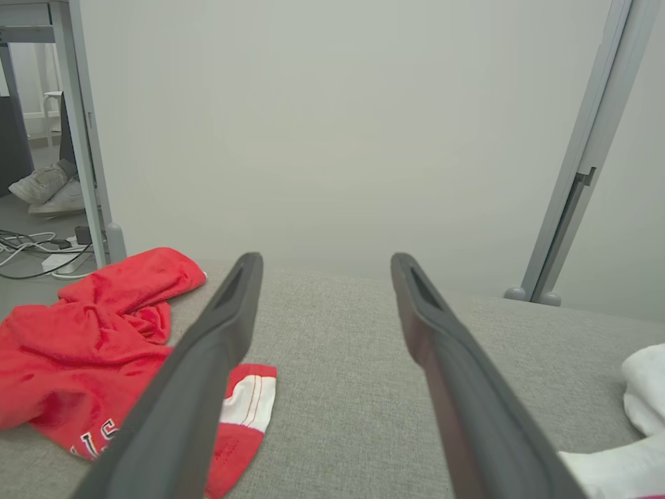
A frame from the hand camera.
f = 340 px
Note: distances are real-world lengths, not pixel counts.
Between the spot at pixel 476,387 and the spot at pixel 548,412, the distance is 256 mm.
Going straight from the spot at pixel 467,274 to the spot at pixel 42,470 covers 697 mm.
Going straight from the spot at pixel 59,197 to the spot at pixel 413,466 covers 1679 mm.
Seen from the camera, of the spot at pixel 59,197 and the spot at pixel 413,466 the further one is the spot at pixel 59,197.
From where the picture was taken, the spot at pixel 1,275 is about 1063 mm away.
The camera depth at the spot at pixel 42,470 is 203 mm.
The range from the camera to the spot at pixel 467,274 is 716 mm.
